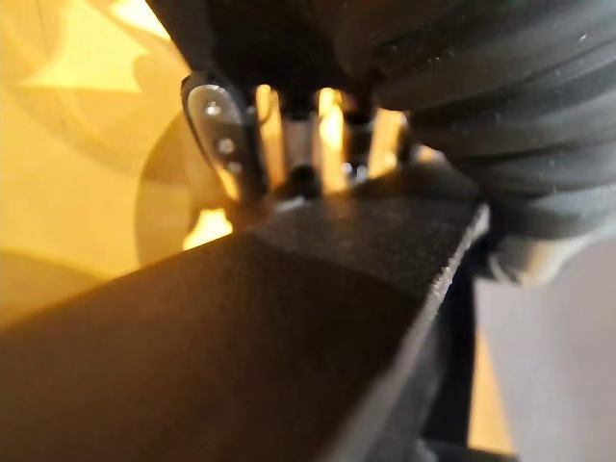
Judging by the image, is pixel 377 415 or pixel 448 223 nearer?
pixel 377 415

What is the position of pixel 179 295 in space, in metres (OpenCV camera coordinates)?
(-0.029, 0.012, 0.062)

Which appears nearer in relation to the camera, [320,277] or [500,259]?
[320,277]

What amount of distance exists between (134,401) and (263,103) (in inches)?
2.93

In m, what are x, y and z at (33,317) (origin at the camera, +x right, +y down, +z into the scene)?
(-0.067, 0.018, 0.068)

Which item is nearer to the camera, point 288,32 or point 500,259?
point 288,32

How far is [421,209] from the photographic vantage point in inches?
3.38

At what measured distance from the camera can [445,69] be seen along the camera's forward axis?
0.056 metres

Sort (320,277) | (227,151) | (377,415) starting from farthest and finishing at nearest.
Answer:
(227,151)
(320,277)
(377,415)

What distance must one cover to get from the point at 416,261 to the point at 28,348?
3.15 inches

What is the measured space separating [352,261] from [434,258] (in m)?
0.018

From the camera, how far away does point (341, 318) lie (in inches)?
2.06

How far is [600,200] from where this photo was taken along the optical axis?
6.2 cm

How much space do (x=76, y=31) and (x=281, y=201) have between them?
110 millimetres

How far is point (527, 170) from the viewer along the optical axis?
6.2cm

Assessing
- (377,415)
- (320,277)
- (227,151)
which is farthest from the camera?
(227,151)

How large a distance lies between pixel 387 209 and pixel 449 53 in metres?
0.043

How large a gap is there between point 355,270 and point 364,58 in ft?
0.150

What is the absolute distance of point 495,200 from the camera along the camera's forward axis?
7.5 cm

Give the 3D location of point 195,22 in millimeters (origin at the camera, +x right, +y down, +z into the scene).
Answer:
(-27, -48, 65)

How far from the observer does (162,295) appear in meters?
0.063

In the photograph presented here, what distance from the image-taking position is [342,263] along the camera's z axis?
6.6cm

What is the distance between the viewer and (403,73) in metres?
0.061
